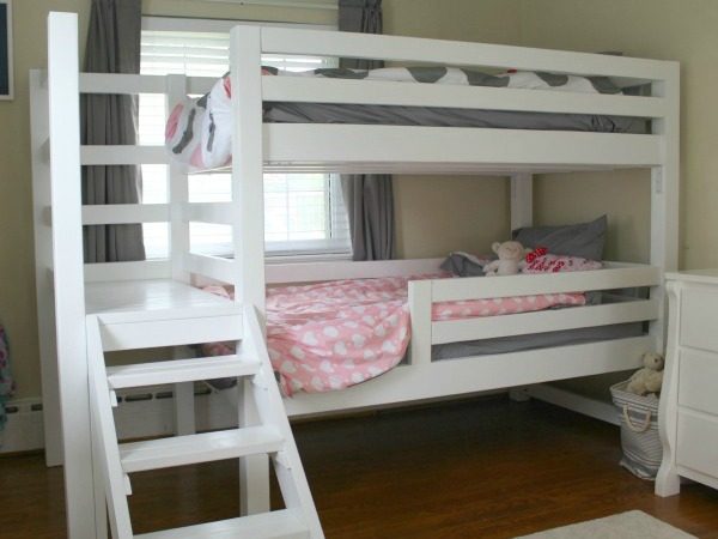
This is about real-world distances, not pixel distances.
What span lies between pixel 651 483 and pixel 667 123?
1.31m

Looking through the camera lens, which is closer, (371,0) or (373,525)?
(373,525)

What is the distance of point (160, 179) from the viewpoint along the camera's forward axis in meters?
3.81

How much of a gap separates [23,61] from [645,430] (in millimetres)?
2754

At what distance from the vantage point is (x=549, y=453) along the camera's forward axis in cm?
343

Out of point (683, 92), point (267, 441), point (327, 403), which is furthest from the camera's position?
point (683, 92)

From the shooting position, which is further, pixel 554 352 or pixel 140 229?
pixel 140 229

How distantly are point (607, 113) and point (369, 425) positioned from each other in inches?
67.6

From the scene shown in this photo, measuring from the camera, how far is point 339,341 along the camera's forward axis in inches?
105

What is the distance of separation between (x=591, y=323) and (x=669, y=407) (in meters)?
0.40

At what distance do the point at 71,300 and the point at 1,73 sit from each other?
1482 mm

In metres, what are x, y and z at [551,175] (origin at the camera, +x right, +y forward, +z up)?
(0.92, 4.18, 0.45)

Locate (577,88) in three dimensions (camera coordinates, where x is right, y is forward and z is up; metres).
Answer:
(0.77, 3.08, 0.64)

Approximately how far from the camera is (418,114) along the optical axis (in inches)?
110

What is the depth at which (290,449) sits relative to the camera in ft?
7.52

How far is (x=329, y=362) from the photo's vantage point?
265cm

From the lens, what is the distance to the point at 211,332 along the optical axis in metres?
2.56

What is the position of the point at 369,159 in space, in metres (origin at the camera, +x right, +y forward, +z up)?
(0.03, 2.67, 0.33)

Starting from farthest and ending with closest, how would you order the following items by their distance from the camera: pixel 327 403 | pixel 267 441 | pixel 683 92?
pixel 683 92
pixel 327 403
pixel 267 441

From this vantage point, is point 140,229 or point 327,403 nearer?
point 327,403

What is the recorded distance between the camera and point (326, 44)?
103 inches

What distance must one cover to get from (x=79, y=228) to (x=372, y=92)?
96cm

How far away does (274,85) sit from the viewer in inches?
100
